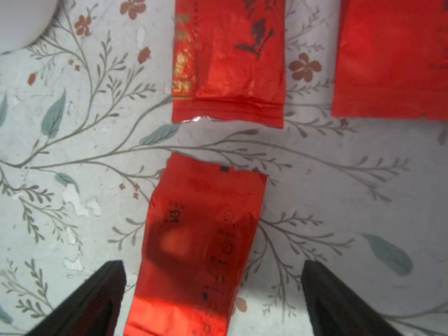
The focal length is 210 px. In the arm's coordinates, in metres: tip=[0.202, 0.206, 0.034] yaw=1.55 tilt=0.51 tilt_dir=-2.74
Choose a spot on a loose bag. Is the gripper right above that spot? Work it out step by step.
Loose bag: at (200, 247)
Going straight down, the gripper lands at: (218, 265)
Offset right in the picture ≈ -0.009 m
Offset up in the picture ≈ 0.008 m
Picture right, in the arm's axes = (cos(yaw), sin(yaw)) = (cos(1.55), sin(1.55)) = (0.021, 1.000)
Picture up, in the arm's axes = (-sin(yaw), cos(yaw)) = (-1.000, 0.021)
Move = offset right * picture right + offset up * picture up = -0.009 * (0.021, 1.000) + 0.008 * (-1.000, 0.021) = (-0.008, -0.009) m
Goal = tip + move = (0.202, 0.206) + (-0.008, -0.009) = (0.194, 0.197) m
Distance to move = sqrt((-0.008)^2 + (-0.009)^2) = 0.012 m
Lined up (within 0.02 m)? 0.012 < 0.02, so yes
